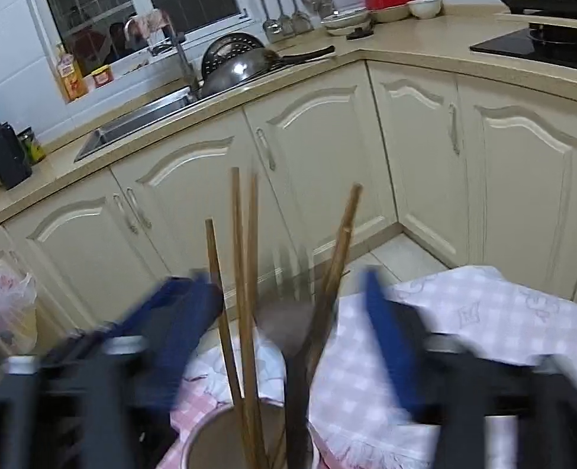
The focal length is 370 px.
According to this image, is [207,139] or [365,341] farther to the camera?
[207,139]

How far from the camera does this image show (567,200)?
0.59 m

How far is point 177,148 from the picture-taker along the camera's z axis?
1.01 meters

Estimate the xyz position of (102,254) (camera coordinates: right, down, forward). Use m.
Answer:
(-0.597, 0.082, 1.072)

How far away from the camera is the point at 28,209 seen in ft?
3.00

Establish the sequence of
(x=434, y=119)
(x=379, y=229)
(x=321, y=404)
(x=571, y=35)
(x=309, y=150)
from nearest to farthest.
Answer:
(x=321, y=404) < (x=571, y=35) < (x=434, y=119) < (x=309, y=150) < (x=379, y=229)

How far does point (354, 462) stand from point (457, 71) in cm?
80.0

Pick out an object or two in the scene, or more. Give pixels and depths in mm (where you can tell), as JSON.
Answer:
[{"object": "wok", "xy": [248, 67], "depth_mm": 1099}, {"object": "dark-handled fork", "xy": [299, 386], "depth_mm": 178}, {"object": "sink", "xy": [142, 120]}]

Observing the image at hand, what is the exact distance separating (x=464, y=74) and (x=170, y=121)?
31.22 inches

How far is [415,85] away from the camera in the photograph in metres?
0.91

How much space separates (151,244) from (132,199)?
16.4cm

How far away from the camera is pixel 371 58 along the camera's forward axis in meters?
1.02

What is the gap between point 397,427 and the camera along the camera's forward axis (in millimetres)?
258

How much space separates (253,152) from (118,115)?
2.445ft

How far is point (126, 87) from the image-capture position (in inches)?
54.12

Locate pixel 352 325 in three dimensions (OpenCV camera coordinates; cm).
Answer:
(6.4, 9.3, 35.9)

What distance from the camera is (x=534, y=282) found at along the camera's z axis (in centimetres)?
80.3

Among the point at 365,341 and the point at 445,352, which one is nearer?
the point at 445,352
